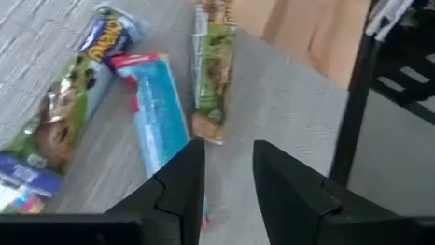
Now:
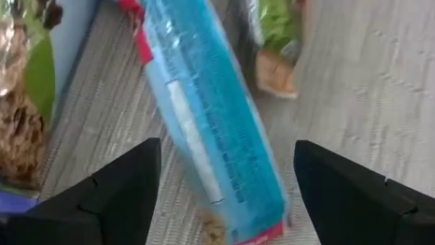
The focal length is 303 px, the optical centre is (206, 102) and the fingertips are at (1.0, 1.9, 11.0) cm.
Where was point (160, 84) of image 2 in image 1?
[140, 124]
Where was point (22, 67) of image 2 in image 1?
[71, 107]
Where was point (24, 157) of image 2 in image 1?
[63, 154]
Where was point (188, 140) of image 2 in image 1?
[152, 157]
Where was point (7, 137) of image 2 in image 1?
[56, 142]
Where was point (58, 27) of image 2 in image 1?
[92, 89]
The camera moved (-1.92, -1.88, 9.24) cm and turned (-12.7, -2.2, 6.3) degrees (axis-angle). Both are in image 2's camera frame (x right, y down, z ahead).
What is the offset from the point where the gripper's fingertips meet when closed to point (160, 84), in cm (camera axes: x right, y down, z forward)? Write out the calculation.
In image 1: (140, 124)
Lens distortion: small
With the camera's turn undone = (140, 124) rotated by (12.7, 2.2, -6.3) degrees = (151, 63)
Disparity in y = 63 − 84 = -21 px
Pixels from centre = 63 − 102 = -39 px
Depth = (focal length × move down − pixels from centre × move ahead) / disparity = (303 × (-1.88) − (-39) × 9.24) / (-21) = (-569.64 − (-360.36)) / (-21) = -209.28 / (-21) = 10.0 cm
Right of the camera = (x − centre x) × depth / focal length = (160 − 206) × 10.0 / 303 = -1.5 cm
Down from the camera = (y − centre y) × depth / focal length = (84 − 102) × 10.0 / 303 = -0.6 cm
Offset = (right, down, depth) − fingertips = (-1.5, -0.6, 10.0) − (1.0, 1.9, 11.0) = (-2.5, -2.5, -1.0) cm
Between the fingers? no
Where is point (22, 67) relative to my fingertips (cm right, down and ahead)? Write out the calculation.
In image 1: (71, 107)
Lens distortion: small
With the camera's turn undone = (71, 107) rotated by (12.7, 2.2, -6.3) degrees = (80, 54)
Disparity in x = 80 − 22 = 58 px
Pixels from centre = 80 − 206 = -126 px
Depth = (focal length × move right − pixels from centre × move ahead) / disparity = (303 × (-1.92) − (-126) × 9.24) / 58 = (-581.76 − (-1164.24)) / 58 = 582.48 / 58 = 10.0 cm
Right of the camera = (x − centre x) × depth / focal length = (22 − 206) × 10.0 / 303 = -6.1 cm
Down from the camera = (y − centre y) × depth / focal length = (67 − 102) × 10.0 / 303 = -1.2 cm
Offset = (right, down, depth) − fingertips = (-6.1, -1.2, 10.0) − (1.0, 1.9, 11.0) = (-7.1, -3.1, -1.0) cm
Between the fingers? no
